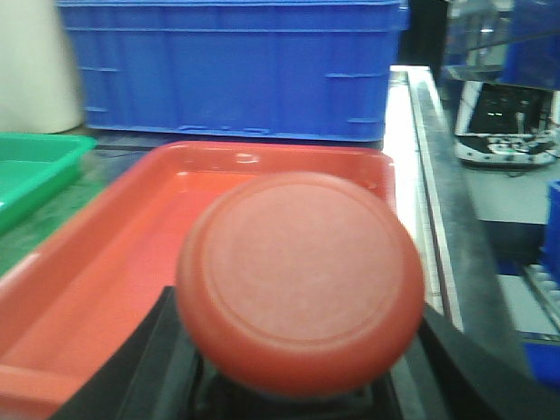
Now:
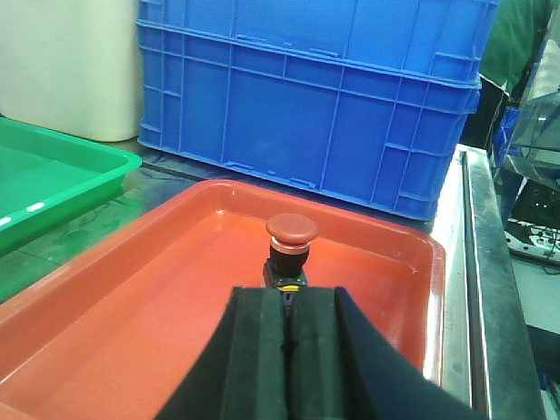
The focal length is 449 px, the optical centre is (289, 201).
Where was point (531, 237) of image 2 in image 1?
[490, 146]
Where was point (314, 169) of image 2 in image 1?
[264, 115]
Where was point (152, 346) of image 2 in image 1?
[145, 297]
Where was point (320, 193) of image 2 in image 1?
[274, 136]
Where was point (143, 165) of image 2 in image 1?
[97, 147]
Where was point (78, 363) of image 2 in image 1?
[80, 324]
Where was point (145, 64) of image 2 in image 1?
[76, 45]
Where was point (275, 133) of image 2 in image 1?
[219, 87]
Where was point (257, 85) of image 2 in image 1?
[191, 42]
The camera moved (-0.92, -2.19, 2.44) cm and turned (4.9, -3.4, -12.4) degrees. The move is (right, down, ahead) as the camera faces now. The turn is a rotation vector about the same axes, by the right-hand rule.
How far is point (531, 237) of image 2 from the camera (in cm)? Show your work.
Same point in image 1: (490, 146)
Lens distortion: small
Corrected for the turn = (490, 146) rotated by (-4.9, 3.4, 12.4) degrees = (525, 232)
Parallax in x = 525 − 531 = -6 px, too small to triangulate
Depth by eye ≈ 211.9 cm
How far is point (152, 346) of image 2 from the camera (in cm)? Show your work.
Same point in image 1: (145, 297)
Lens distortion: small
Corrected for the turn = (145, 297) rotated by (-4.9, 3.4, 12.4) degrees = (150, 305)
Parallax in y = 305 − 346 = -41 px
Pixels from centre = 305 − 201 = 104 px
Depth = (focal length × move down − pixels from centre × move ahead) / parallax = (449 × (-2.19) − 104 × 2.44) / (-41) = (-983.31 − 253.76) / (-41) = -1237.07 / (-41) = 30.2 cm
